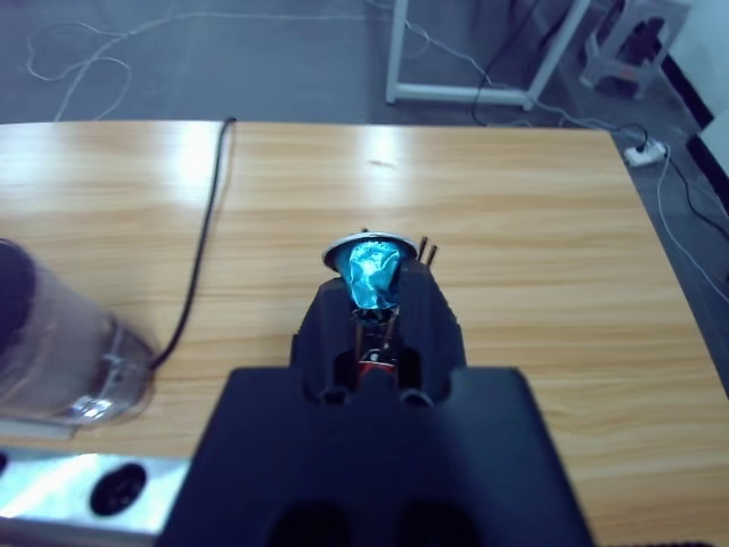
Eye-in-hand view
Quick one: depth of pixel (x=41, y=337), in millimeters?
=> 197 millimeters
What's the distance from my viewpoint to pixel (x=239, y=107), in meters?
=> 1.596 meters
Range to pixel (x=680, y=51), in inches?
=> 71.0 inches
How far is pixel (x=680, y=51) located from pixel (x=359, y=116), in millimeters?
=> 1864 millimeters
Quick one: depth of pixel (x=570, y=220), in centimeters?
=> 45.9 centimeters
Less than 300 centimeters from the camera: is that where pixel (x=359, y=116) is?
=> yes
